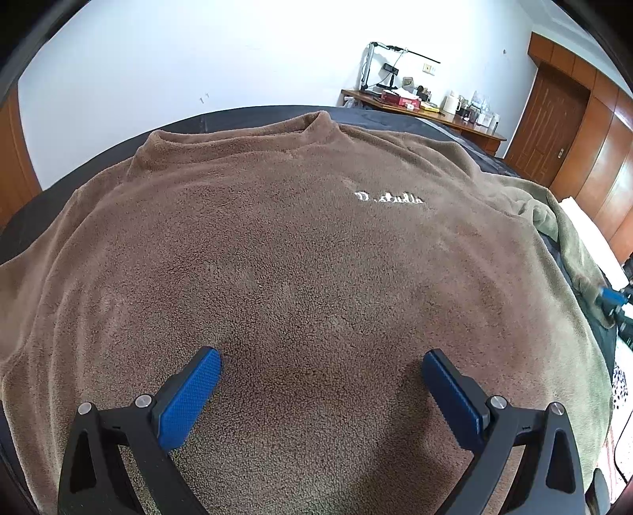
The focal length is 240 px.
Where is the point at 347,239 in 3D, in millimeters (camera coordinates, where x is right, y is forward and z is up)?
(21, 177, 28)

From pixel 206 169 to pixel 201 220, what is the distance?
3.51 inches

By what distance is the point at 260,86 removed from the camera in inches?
46.96

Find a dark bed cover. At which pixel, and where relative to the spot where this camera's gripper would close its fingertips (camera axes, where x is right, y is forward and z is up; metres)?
(245, 112), offset (-0.146, 0.258, 0.361)

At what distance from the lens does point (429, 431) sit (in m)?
0.10

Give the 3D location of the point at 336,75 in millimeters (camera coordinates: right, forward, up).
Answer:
(120, 1295, 1432)

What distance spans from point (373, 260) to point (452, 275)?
64 mm

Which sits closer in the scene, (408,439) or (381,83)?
(408,439)

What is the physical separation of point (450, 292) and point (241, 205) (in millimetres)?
177

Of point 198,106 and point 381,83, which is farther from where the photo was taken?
point 381,83

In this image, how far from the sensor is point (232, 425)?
0.09m

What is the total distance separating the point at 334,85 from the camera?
1.36 meters

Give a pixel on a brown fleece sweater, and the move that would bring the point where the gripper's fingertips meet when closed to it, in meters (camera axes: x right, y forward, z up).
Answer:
(301, 245), offset (-0.012, 0.038, 0.057)

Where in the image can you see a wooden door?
(550, 126)

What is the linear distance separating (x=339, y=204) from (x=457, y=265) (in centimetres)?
11.1

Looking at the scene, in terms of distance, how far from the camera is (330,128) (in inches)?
12.26

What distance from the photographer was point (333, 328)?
133mm

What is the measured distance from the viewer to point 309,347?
0.12 m

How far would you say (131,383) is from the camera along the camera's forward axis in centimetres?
9.4

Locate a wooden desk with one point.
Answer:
[447,118]

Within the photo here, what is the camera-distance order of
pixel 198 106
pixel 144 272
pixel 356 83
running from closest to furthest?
pixel 144 272
pixel 198 106
pixel 356 83
